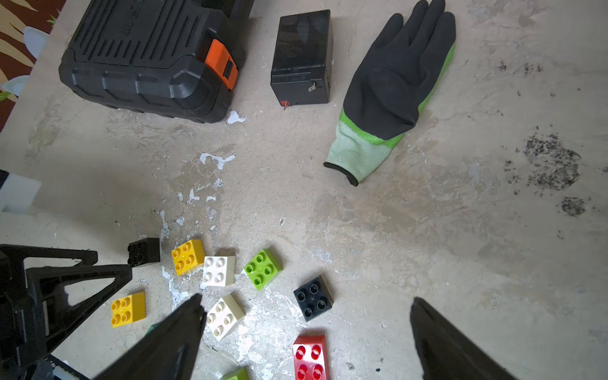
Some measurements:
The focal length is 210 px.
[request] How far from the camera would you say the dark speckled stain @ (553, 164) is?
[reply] 22.2 centimetres
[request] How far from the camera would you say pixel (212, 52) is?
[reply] 27.9 centimetres
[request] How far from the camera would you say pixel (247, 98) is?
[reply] 33.0 centimetres
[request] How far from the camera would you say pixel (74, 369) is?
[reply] 29.9 centimetres
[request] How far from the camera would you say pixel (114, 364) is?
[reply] 6.2 centimetres
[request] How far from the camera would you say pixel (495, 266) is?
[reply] 21.5 centimetres
